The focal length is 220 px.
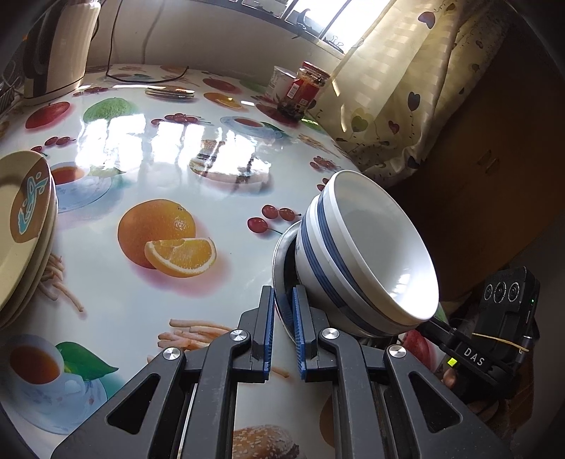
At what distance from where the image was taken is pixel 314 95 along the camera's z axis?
0.393m

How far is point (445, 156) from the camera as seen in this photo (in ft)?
2.426

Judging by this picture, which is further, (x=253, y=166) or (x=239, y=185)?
(x=253, y=166)

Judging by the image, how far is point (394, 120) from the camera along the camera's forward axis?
0.597m

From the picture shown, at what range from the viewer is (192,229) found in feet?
0.543

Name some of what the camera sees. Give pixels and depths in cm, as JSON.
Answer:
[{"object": "fruit-print tablecloth", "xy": [159, 169], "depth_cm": 18.2}, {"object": "small flat plate", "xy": [169, 92], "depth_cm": 28.3}, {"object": "curtain", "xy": [405, 81], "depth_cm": 47.2}, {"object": "red-lidded jar", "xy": [307, 88], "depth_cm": 37.1}, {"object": "metal plate", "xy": [282, 268], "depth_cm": 12.7}, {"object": "white tub", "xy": [282, 79], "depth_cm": 41.0}]

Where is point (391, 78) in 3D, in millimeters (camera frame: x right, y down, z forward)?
(308, -442, 427)

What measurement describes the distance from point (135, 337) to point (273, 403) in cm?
9.9

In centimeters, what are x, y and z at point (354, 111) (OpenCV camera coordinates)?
(21.4, -36.5, 52.8)

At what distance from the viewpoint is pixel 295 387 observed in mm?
129

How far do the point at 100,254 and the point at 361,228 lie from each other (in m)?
0.195

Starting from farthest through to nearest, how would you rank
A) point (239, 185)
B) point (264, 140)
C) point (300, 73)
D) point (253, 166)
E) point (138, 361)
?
point (300, 73) → point (264, 140) → point (253, 166) → point (239, 185) → point (138, 361)

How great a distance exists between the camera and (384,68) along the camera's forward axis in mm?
418

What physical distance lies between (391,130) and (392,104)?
0.096 m

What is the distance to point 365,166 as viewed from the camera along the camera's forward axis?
62.2 cm

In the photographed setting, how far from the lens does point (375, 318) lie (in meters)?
0.093

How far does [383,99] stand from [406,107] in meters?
0.120

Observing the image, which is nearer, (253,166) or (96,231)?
(96,231)
